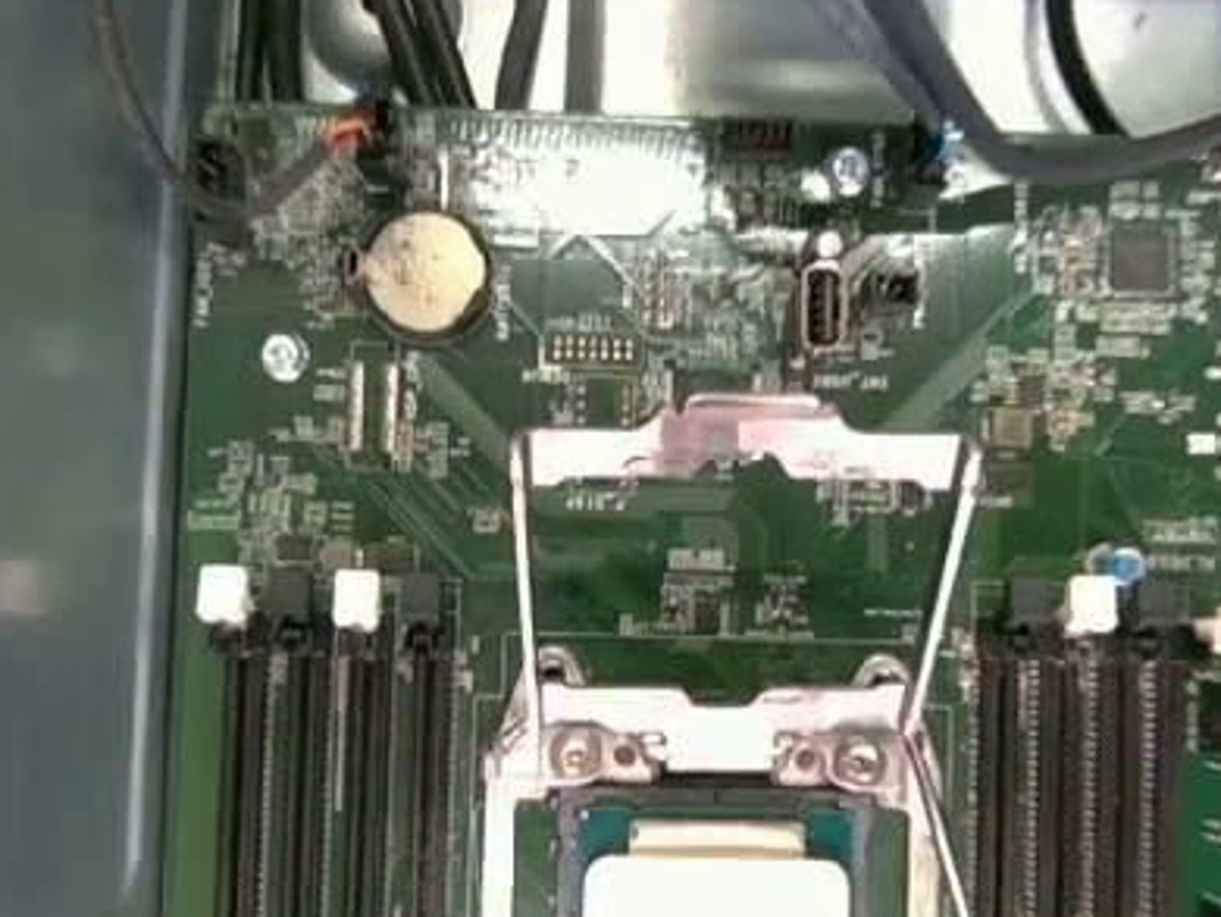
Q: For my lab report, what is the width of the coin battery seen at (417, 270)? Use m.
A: ~0.023 m
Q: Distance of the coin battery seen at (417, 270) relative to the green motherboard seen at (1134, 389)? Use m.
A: ~0.124 m
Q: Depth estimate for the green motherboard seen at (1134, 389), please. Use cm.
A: ~21.4 cm
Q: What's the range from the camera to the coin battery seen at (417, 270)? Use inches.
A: ~8.1 in
